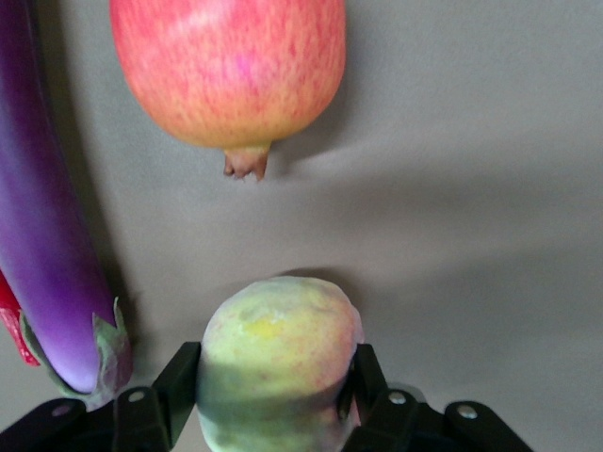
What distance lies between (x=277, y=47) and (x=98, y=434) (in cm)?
12.0

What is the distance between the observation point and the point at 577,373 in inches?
7.05

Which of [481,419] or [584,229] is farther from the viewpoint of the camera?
[584,229]

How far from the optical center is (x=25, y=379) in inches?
8.54

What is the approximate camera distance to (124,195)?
0.606ft

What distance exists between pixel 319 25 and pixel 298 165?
7.4 cm

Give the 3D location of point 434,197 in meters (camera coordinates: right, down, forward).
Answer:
(0.061, -0.014, 0.169)

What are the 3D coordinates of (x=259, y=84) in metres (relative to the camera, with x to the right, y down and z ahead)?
(-0.013, -0.041, 0.104)

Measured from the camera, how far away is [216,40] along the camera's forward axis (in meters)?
0.096

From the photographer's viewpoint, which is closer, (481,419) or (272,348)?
(481,419)

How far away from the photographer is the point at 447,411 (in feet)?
0.347

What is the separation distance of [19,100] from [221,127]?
0.100 metres

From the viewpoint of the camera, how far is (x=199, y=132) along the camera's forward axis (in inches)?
4.55

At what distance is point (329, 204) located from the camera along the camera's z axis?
175 millimetres

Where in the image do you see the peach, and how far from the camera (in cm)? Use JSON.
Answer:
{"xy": [280, 362], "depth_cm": 12.6}

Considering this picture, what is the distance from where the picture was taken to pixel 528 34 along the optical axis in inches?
5.86

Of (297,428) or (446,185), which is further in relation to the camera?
(446,185)

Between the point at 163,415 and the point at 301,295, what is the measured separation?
61 millimetres
